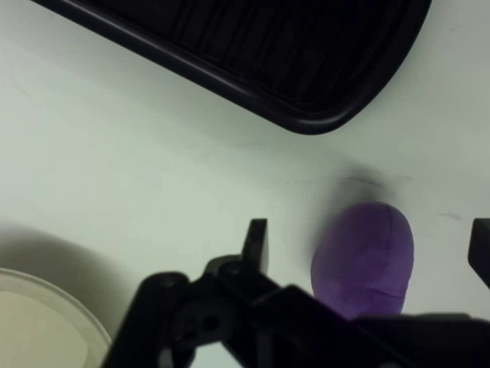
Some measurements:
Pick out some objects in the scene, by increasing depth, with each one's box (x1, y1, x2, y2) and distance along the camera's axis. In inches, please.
- purple toy eggplant: [311, 202, 414, 319], 8.5 in
- black plastic tray: [33, 0, 430, 134], 9.5 in

